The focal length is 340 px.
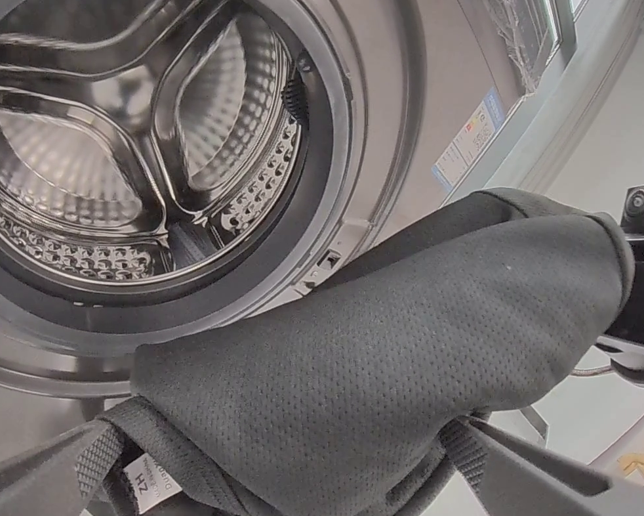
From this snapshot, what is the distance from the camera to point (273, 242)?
0.333 metres

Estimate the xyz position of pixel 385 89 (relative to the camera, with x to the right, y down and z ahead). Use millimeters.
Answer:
(53, -133, 255)

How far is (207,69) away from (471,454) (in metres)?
0.511

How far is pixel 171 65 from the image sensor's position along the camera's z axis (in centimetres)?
37.8

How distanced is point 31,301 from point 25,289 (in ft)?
0.043

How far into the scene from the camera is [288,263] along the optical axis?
1.054 ft

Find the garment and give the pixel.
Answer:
(355, 379)

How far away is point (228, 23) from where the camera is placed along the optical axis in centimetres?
39.8

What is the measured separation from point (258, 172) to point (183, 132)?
0.459ft

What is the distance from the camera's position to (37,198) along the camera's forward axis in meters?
0.380

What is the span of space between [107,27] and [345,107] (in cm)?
33.0

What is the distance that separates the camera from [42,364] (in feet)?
0.800

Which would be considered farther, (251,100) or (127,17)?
(251,100)

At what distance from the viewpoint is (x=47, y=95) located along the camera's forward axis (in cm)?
32.0

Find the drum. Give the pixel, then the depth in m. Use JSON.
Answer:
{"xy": [117, 129], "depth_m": 0.398}

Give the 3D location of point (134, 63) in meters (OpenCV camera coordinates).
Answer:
(-0.230, -0.247, 0.350)

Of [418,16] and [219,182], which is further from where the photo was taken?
[219,182]

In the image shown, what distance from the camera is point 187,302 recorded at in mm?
331

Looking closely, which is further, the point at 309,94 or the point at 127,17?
the point at 127,17
